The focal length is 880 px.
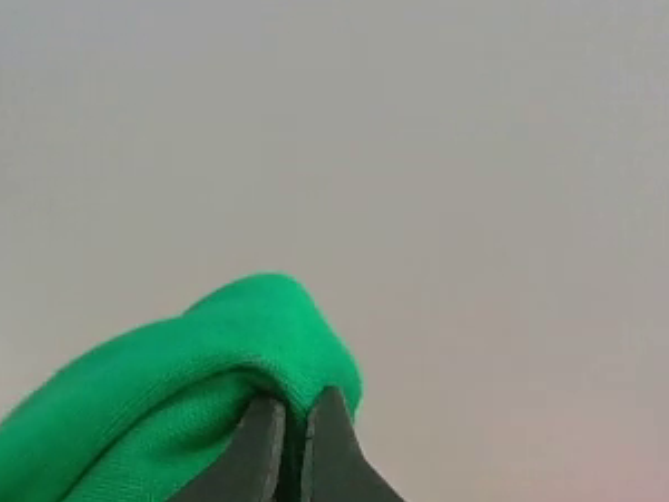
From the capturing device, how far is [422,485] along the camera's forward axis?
2.439ft

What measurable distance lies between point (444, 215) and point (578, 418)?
0.871 feet

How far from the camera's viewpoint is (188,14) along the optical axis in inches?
17.23

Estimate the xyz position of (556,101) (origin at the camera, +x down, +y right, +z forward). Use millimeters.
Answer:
(-86, 128, 508)

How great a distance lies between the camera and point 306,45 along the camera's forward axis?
1.507 ft

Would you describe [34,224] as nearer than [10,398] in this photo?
Yes

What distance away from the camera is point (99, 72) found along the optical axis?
0.449 meters

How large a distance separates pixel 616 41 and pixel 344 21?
156 millimetres

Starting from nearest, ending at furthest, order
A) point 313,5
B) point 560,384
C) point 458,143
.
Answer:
1. point 313,5
2. point 458,143
3. point 560,384

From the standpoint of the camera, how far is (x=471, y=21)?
466mm

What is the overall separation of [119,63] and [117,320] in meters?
0.184

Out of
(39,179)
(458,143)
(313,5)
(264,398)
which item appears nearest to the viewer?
(264,398)

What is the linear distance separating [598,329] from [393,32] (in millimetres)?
300

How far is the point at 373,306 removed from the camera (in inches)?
23.29

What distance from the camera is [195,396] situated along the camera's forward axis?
0.481 ft

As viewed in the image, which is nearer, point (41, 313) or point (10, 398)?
point (41, 313)

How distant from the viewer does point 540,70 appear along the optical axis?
19.41 inches

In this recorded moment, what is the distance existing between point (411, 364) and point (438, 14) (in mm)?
272

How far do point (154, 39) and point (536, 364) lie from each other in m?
0.380

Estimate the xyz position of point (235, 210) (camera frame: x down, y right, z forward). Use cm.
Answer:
(-2.3, -5.9, 52.1)

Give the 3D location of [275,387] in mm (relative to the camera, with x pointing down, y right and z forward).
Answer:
(22, -10, 141)

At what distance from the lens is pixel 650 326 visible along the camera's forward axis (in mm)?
653

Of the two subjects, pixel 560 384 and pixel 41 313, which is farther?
pixel 560 384
